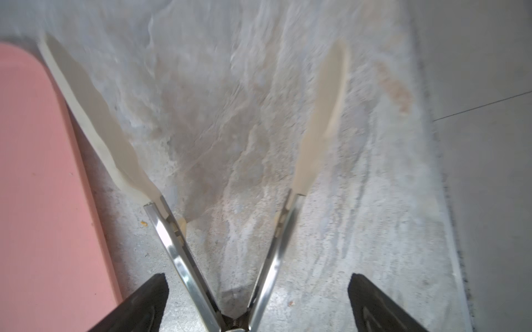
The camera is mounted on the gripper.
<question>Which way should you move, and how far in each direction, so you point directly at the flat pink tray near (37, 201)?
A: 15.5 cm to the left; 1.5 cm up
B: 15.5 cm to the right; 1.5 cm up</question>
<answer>A: 15.5 cm to the left; 1.5 cm up</answer>
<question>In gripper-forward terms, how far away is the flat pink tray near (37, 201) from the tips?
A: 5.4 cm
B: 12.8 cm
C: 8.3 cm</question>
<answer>A: 5.4 cm</answer>
